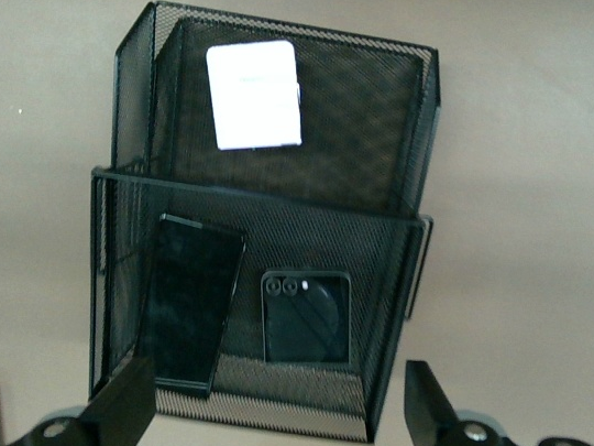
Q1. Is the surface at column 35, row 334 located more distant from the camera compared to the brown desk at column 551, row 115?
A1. Yep.

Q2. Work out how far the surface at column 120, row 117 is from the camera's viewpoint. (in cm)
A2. Depth: 33.3cm.

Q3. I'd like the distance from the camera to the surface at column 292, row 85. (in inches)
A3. 14.5in, roughly.

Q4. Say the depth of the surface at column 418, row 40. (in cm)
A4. Approximately 41.3cm.

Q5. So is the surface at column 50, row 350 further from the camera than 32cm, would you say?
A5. Yep.

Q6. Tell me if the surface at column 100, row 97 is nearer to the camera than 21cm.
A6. Nope.

